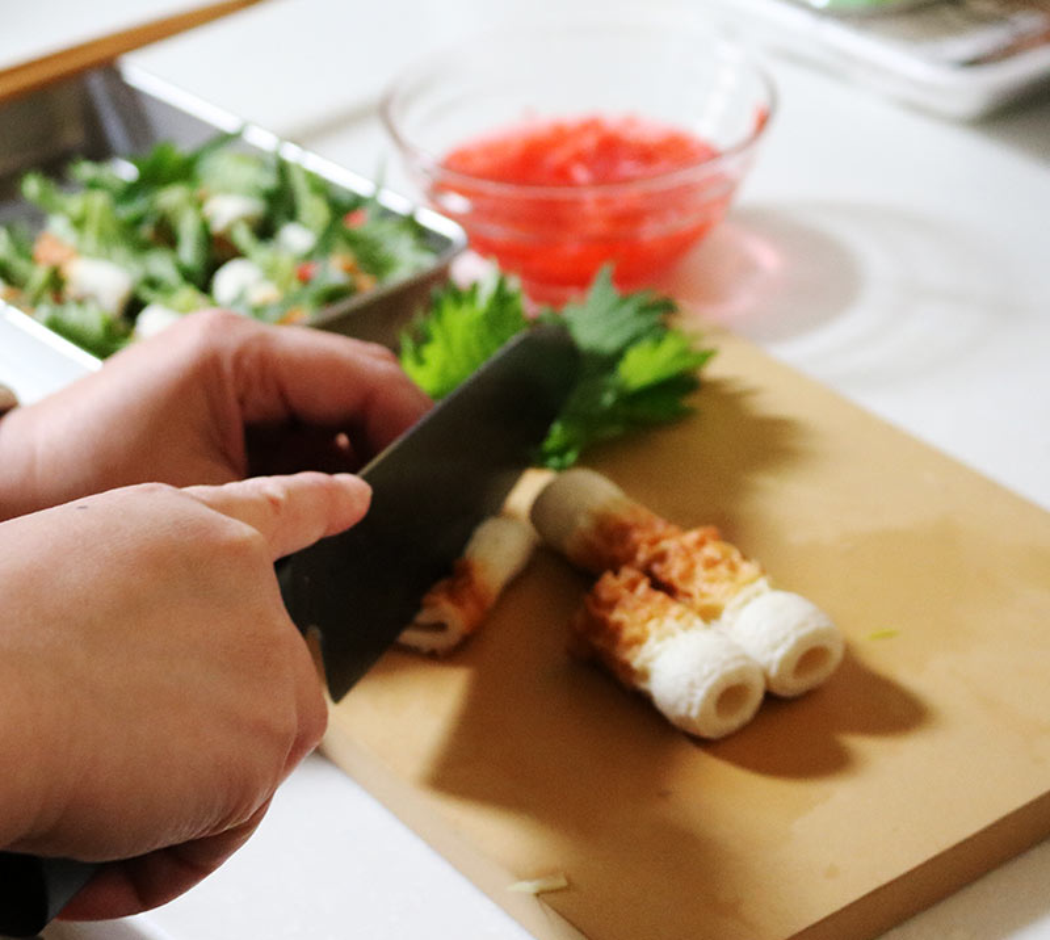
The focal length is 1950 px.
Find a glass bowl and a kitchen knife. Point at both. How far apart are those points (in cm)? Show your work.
Glass bowl: at (574, 96), depth: about 97.0 cm
Kitchen knife: at (428, 504), depth: about 66.4 cm
Offset across the image: about 20.6 cm
Depth offset = 97.0 - 66.4 = 30.6 cm
Distance = sqrt(offset across the image^2 + depth offset^2) = sqrt(20.6^2 + 30.6^2) = 36.9 cm
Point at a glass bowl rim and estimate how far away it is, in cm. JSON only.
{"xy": [572, 189], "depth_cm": 78.8}
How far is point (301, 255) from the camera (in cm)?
84.6
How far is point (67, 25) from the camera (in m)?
1.158
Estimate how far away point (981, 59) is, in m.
0.931
